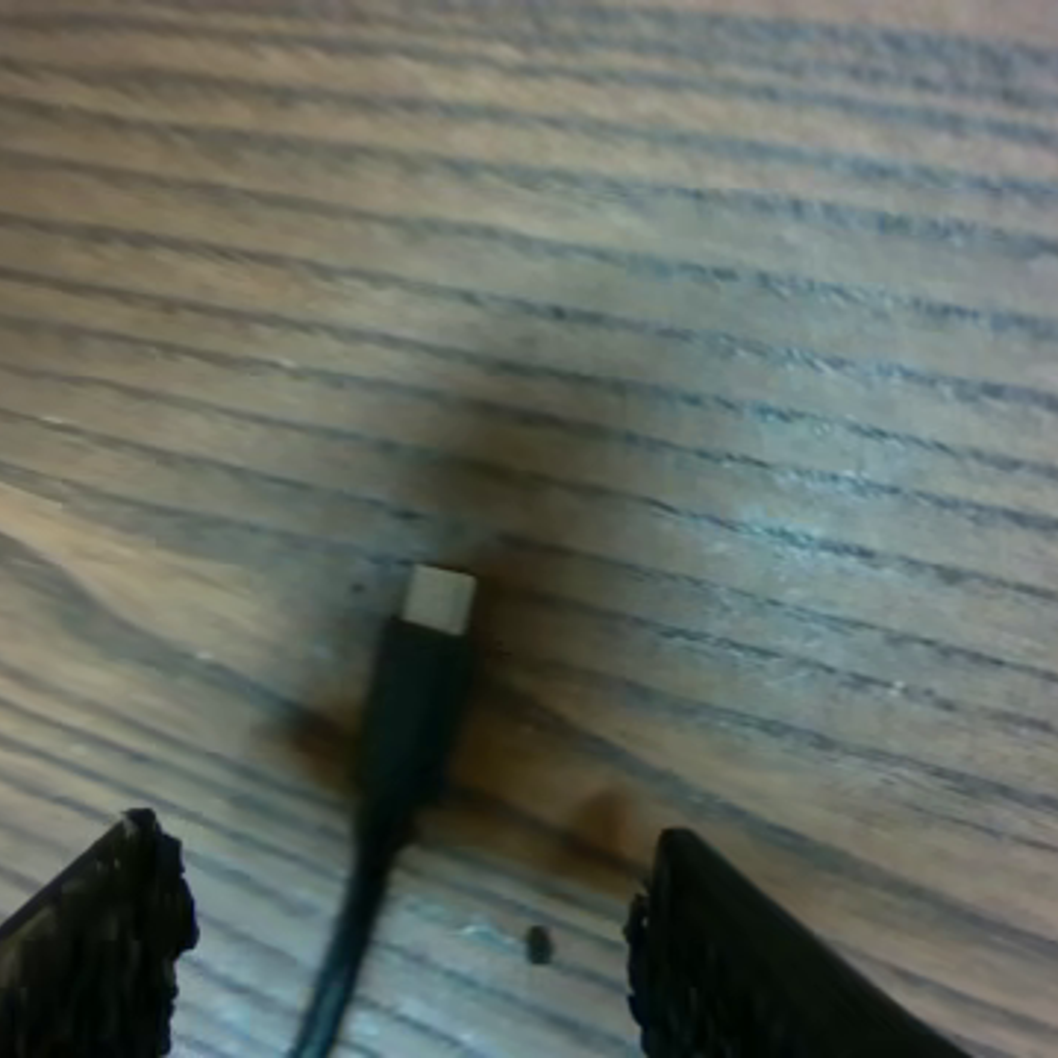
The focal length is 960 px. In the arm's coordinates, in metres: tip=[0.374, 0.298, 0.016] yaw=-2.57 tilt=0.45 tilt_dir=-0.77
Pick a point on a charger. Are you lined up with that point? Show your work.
Charger: pixel (424, 700)
Going straight down, the gripper lands at: (449, 807)
Gap right in the picture ≈ -0.002 m
Gap up in the picture ≈ 0.013 m
Picture right, in the arm's axes = (cos(yaw), sin(yaw)) = (cos(-2.57), sin(-2.57)) = (-0.841, -0.541)
Picture up, in the arm's axes = (-sin(yaw), cos(yaw)) = (0.541, -0.841)
Move = gap right × picture right + gap up × picture up = -0.002 × (-0.841, -0.541) + 0.013 × (0.541, -0.841) = (0.009, -0.010) m
Goal = tip + move = (0.374, 0.298) + (0.009, -0.010) = (0.383, 0.288) m
Distance to move = √(0.009² + (-0.010)²) = 0.013 m
Lined up (within 0.02 m)? 0.013 < 0.02, so yes
